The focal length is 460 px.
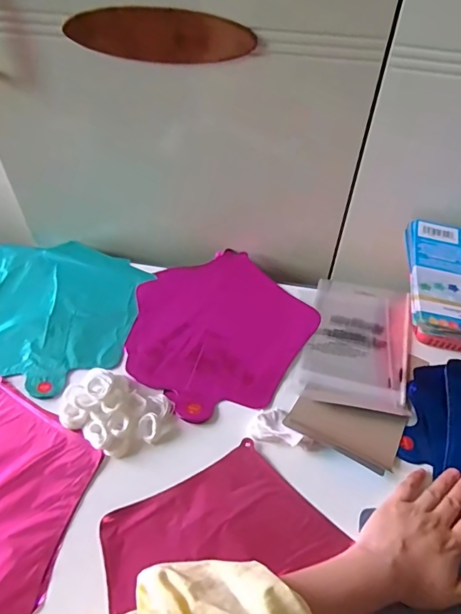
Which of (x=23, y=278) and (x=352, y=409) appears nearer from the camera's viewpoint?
(x=352, y=409)

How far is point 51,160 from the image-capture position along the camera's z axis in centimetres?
66.7

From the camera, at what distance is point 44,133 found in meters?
0.64

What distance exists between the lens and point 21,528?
417mm

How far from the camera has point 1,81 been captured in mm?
558

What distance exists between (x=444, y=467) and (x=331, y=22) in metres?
0.61

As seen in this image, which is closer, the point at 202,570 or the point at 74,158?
the point at 202,570

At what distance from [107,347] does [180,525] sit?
23.3 cm

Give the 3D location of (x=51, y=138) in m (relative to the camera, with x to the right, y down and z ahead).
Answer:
(-0.243, -0.227, 0.649)

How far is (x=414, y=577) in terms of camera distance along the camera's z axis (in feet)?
1.19

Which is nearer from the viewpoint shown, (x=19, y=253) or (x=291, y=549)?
(x=291, y=549)

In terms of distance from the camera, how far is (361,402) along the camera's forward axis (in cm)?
51.3

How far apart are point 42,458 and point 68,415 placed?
1.91 inches

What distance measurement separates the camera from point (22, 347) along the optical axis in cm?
55.5

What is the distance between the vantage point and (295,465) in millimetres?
461

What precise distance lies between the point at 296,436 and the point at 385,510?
10.9 cm

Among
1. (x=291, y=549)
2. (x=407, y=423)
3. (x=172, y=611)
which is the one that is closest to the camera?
(x=172, y=611)

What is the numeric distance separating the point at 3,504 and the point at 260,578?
268 mm

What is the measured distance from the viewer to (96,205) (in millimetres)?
745

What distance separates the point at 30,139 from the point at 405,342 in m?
0.56

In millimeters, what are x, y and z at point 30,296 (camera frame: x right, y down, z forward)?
(-265, -11, 618)

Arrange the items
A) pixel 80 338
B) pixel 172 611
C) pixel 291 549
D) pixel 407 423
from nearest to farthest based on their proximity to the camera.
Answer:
pixel 172 611, pixel 291 549, pixel 407 423, pixel 80 338

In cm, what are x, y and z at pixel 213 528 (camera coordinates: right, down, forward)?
(-1.6, 21.0, 42.0)
